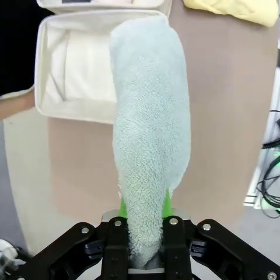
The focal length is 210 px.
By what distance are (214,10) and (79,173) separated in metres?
0.56

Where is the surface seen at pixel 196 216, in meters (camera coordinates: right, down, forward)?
(0.168, 0.229, 0.588)

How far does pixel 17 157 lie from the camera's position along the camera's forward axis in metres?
1.69

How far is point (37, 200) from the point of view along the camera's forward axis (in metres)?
1.79

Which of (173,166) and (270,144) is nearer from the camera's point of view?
(173,166)

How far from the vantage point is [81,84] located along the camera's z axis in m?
0.52

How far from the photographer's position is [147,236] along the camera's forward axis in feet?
0.38

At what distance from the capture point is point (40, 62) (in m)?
0.42

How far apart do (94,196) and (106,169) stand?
0.342 ft

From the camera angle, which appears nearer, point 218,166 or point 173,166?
point 173,166

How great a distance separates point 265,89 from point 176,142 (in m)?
0.44

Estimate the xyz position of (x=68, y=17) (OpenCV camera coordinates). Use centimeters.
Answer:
(-14.8, -25.5, 37.0)

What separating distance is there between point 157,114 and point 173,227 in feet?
0.26

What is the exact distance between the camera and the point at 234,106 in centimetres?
48.5

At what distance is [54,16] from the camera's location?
36.9 cm

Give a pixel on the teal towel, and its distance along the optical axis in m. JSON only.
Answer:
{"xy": [149, 140], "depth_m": 0.142}

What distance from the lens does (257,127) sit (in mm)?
489

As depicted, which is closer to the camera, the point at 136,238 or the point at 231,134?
the point at 136,238
